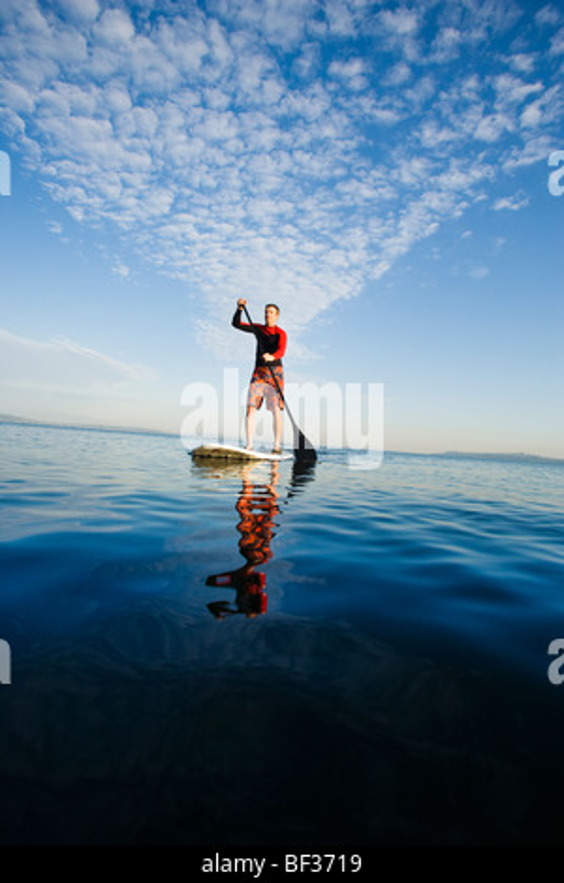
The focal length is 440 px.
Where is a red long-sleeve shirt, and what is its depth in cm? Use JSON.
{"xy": [264, 339], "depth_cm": 472.2}
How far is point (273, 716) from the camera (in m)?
1.285
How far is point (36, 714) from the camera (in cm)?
126.6
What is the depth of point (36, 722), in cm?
125.6
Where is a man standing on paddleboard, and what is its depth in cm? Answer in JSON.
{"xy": [266, 371], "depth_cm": 473.5}
